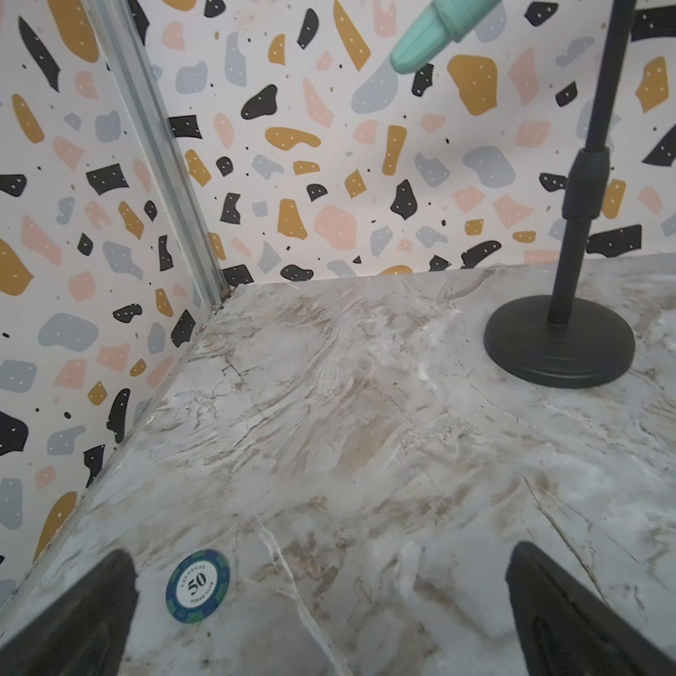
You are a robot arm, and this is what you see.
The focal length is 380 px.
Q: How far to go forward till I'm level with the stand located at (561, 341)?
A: Around 227 millimeters to go.
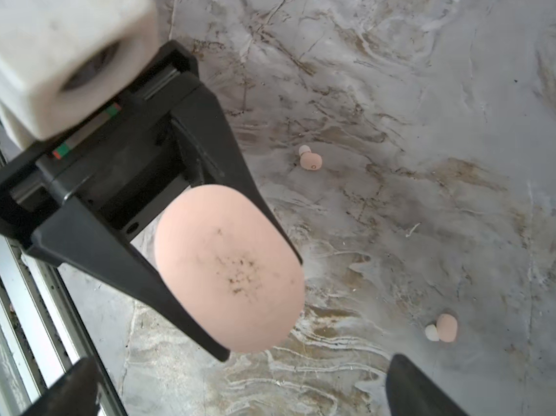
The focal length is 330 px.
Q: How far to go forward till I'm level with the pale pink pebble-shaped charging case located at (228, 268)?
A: Around 24 millimeters to go.
